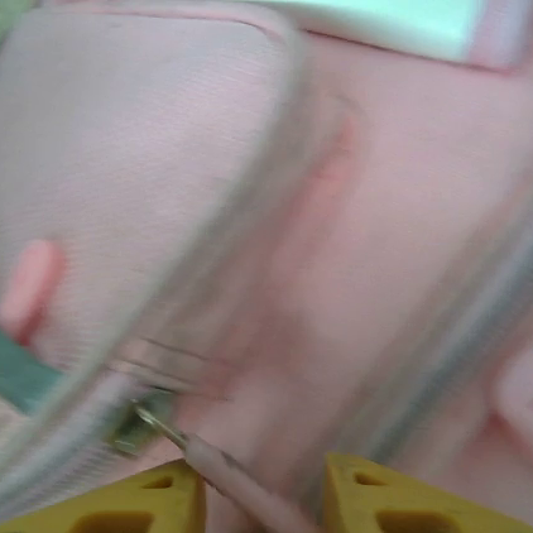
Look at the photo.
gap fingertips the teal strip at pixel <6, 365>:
6.2 cm
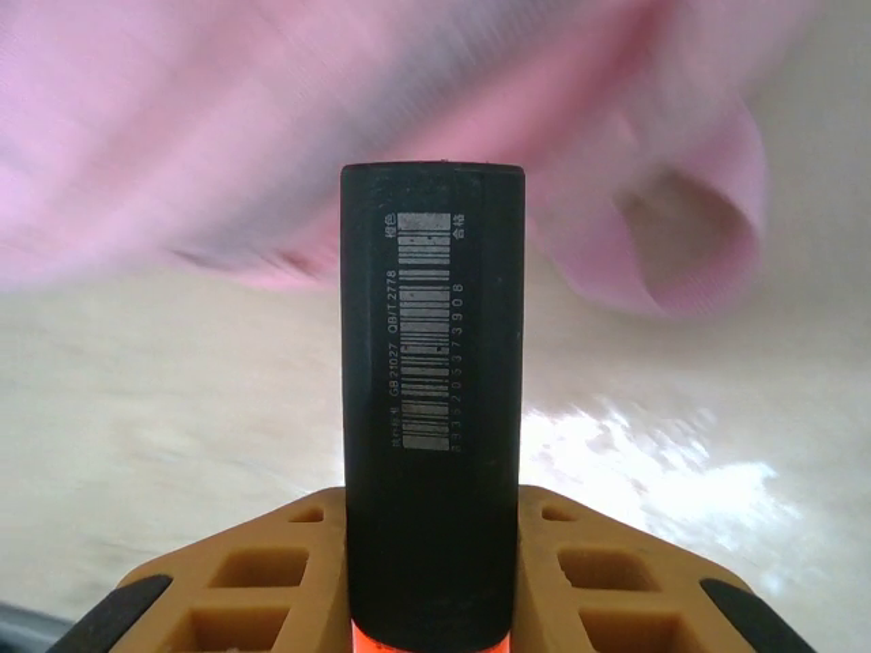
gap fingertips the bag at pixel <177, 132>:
19.0 cm
